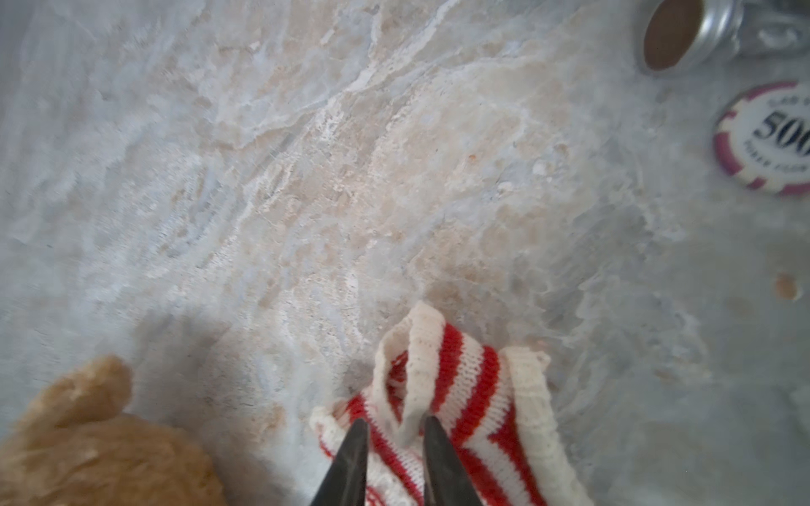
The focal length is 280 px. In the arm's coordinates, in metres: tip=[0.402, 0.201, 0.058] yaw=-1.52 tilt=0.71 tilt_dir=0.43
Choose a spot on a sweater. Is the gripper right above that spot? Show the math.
Sweater: at (464, 385)
Going straight down, the gripper lands at: (391, 430)
Gap right in the image ≈ 0.025 m
Gap up in the image ≈ 0.014 m
Image right, in the arm's axes = (cos(yaw), sin(yaw)) = (cos(-1.52), sin(-1.52)) = (0.051, -0.999)
Image up, in the arm's axes = (-sin(yaw), cos(yaw)) = (0.999, 0.051)
Move = gap right · image right + gap up · image up = 0.025 · (0.051, -0.999) + 0.014 · (0.999, 0.051) = (0.015, -0.024) m
Goal = tip + move = (0.402, 0.201) + (0.015, -0.024) = (0.417, 0.177) m
Length of the move = √(0.015² + (-0.024)²) = 0.028 m
Lined up (within 0.02 m)? 0.028 ≥ 0.02, so no
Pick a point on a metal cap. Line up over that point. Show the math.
Metal cap: at (675, 35)
Going straight down, the gripper lands at: (391, 430)
Gap right in the image ≈ 0.107 m
Gap up in the image ≈ 0.134 m
Image right, in the arm's axes = (cos(yaw), sin(yaw)) = (cos(-1.52), sin(-1.52)) = (0.051, -0.999)
Image up, in the arm's axes = (-sin(yaw), cos(yaw)) = (0.999, 0.051)
Move = gap right · image right + gap up · image up = 0.107 · (0.051, -0.999) + 0.134 · (0.999, 0.051) = (0.139, -0.100) m
Goal = tip + move = (0.402, 0.201) + (0.139, -0.100) = (0.541, 0.101) m
Length of the move = √(0.139² + (-0.100)²) = 0.171 m
Already lined up (within 0.02 m)? 0.171 ≥ 0.02, so no
